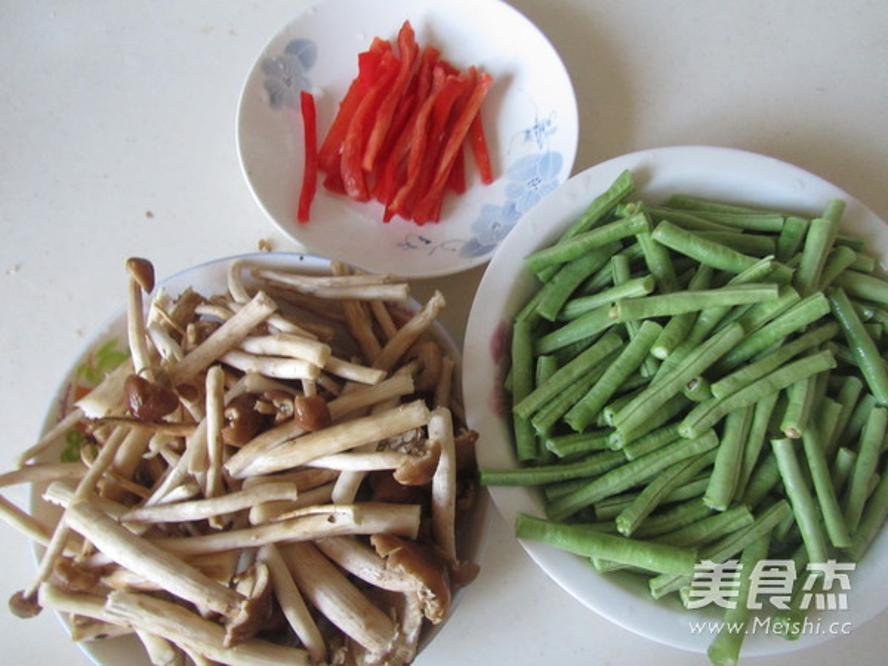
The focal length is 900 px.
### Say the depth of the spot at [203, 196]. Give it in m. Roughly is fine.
~0.33 metres

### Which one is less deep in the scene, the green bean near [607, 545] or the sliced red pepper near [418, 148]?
the green bean

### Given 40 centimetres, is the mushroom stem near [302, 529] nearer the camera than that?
yes

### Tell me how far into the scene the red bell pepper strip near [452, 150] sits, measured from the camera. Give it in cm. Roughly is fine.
~32 centimetres

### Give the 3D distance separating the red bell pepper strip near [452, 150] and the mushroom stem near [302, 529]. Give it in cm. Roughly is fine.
~15 centimetres

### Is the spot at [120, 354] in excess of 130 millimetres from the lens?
yes

